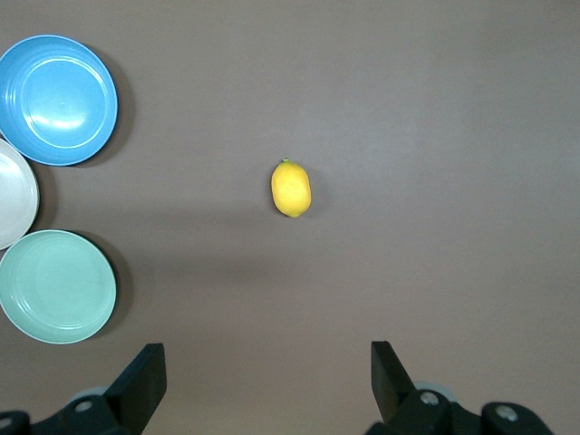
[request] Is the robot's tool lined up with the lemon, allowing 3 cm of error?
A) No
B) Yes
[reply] A) No
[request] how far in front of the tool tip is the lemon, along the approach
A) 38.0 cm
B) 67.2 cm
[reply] A) 38.0 cm
